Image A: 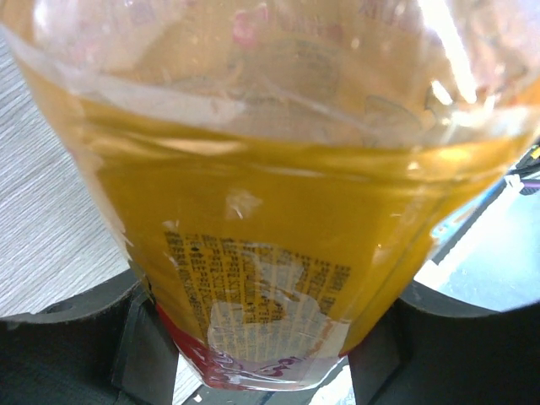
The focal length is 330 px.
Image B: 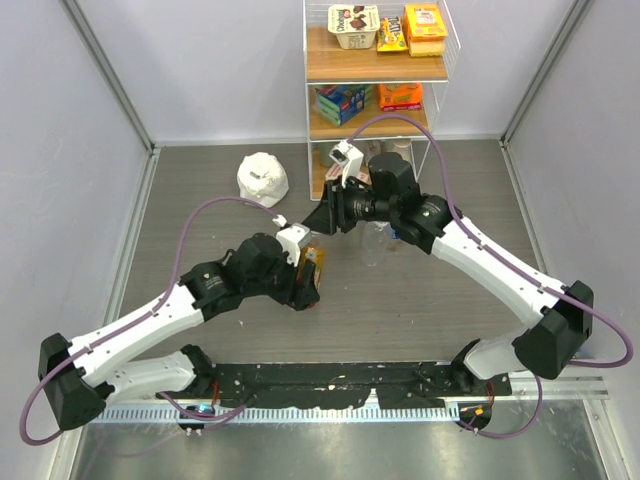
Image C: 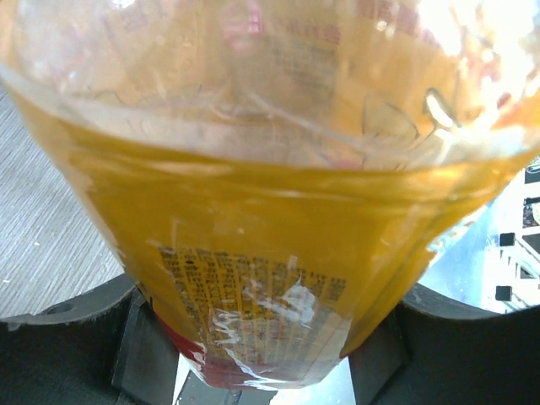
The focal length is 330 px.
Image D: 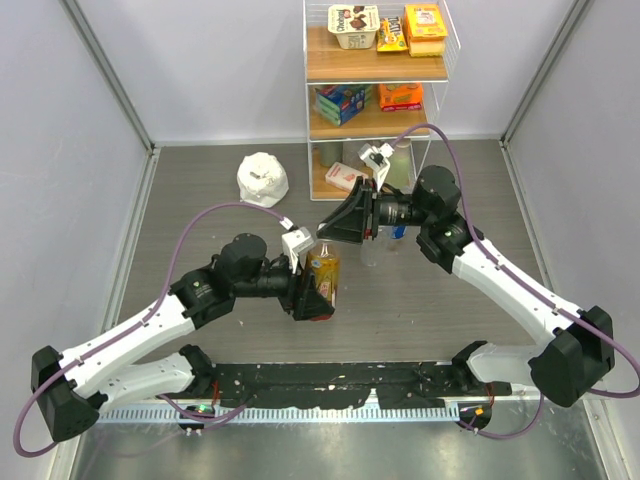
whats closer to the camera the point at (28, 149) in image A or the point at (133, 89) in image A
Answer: Closer: the point at (133, 89) in image A
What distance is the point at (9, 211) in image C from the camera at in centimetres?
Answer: Roughly 26.9 cm from the viewpoint.
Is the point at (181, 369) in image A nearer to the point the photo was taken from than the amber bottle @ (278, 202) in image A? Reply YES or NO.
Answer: NO
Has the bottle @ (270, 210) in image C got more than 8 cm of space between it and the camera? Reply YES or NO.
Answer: NO
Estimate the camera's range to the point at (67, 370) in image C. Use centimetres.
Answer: Roughly 5.8 cm from the viewpoint.
